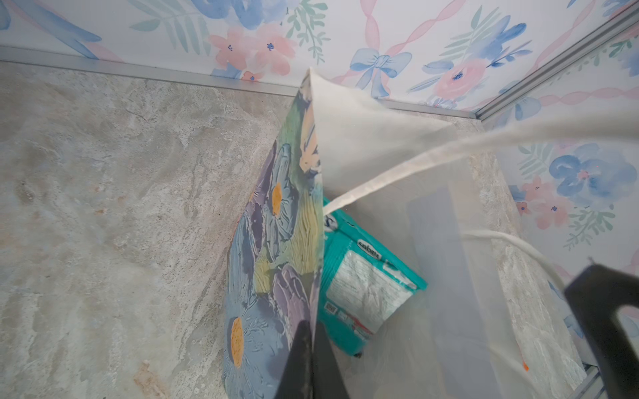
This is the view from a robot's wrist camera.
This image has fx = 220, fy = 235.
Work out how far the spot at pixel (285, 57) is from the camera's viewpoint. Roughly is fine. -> Roughly 42 cm.
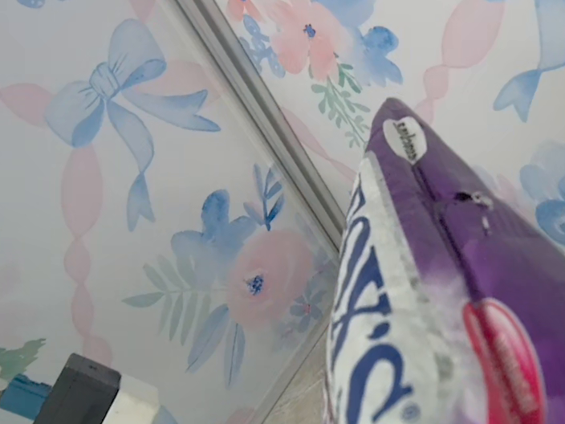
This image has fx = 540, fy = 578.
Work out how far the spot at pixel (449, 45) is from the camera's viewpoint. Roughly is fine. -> Roughly 45 cm.
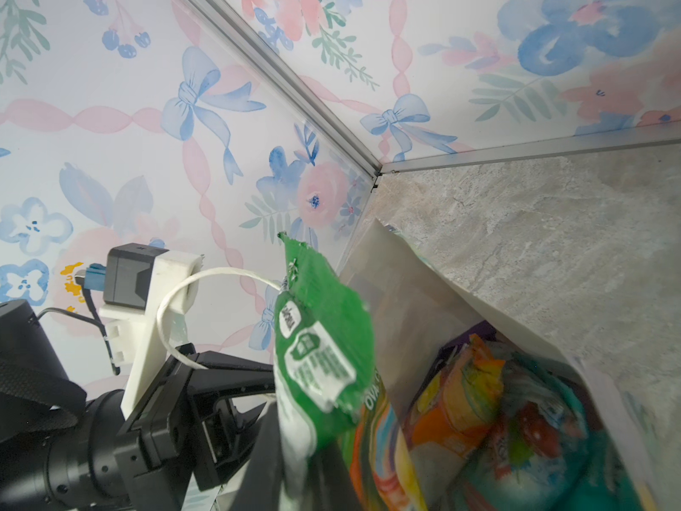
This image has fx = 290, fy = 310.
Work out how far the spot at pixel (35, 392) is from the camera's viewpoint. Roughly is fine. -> Roughly 13 cm.
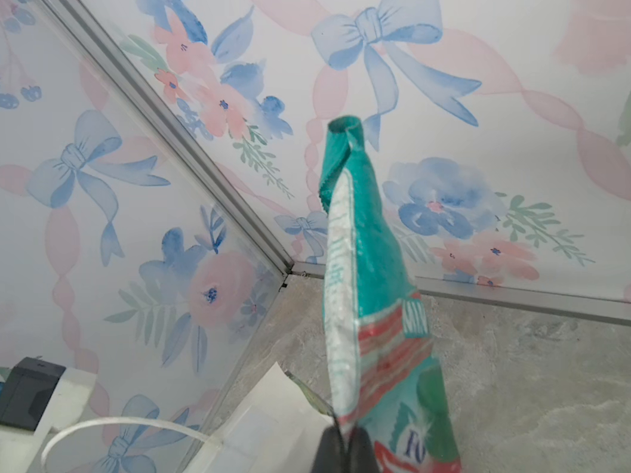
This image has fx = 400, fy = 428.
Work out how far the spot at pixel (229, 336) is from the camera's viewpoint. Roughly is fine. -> Roughly 79 cm.
